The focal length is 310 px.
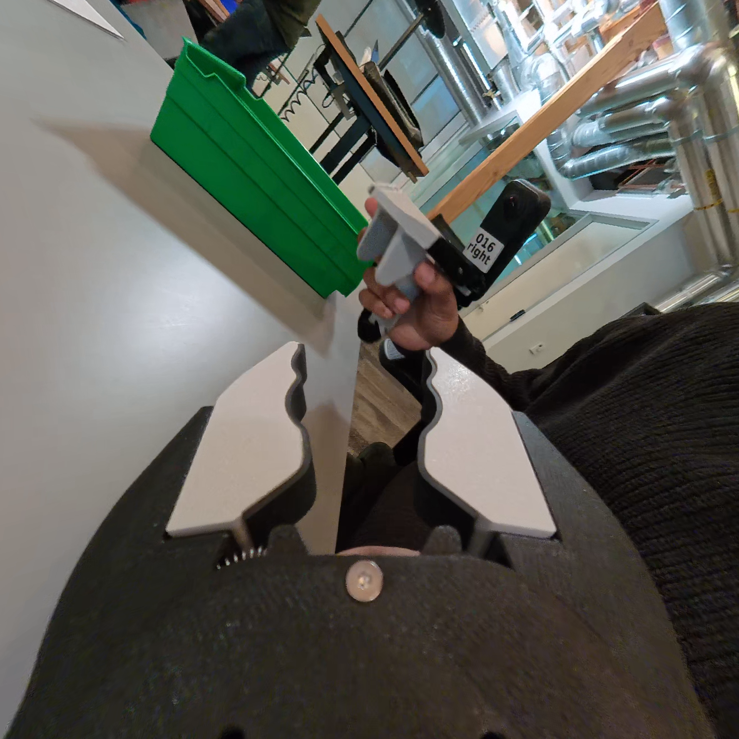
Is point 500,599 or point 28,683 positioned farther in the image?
point 28,683

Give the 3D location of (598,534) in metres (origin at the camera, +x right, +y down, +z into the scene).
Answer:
(0.045, 0.032, 0.061)

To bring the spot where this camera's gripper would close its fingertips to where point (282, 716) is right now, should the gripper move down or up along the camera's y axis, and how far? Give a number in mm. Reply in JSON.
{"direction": "down", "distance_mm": 51}

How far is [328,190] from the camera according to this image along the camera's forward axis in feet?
1.809

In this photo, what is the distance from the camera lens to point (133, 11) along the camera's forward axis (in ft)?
6.992

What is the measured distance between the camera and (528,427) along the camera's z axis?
86 mm

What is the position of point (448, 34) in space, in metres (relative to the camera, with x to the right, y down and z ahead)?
(1.163, -4.952, 4.582)

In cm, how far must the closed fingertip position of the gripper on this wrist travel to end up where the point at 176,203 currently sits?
29.9

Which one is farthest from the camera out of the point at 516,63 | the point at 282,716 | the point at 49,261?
the point at 516,63

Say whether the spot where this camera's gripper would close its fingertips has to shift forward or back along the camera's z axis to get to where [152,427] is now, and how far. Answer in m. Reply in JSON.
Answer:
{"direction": "forward", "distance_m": 0.019}

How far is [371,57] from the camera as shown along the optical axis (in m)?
1.742

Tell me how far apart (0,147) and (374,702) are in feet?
1.083

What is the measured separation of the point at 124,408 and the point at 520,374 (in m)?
0.440

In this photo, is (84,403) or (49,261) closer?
(84,403)

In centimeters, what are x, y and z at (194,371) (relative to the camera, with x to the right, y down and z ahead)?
(-11.6, 0.1, 20.6)

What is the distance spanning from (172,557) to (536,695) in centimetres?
6.0

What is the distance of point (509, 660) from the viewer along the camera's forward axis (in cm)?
4.2

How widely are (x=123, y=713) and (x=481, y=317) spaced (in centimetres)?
403.7

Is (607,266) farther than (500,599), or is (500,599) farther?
(607,266)

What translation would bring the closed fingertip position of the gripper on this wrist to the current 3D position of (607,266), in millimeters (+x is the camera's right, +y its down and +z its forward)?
(2054, -884, 2533)

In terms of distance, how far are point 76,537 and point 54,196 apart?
217 millimetres

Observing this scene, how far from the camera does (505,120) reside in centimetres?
373.0

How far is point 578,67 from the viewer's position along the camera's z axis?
10.189ft

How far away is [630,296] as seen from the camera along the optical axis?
9.000 feet

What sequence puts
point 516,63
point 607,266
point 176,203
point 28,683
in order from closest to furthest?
1. point 28,683
2. point 176,203
3. point 607,266
4. point 516,63

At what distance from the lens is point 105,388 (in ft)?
0.515

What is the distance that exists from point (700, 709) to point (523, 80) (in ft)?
16.530
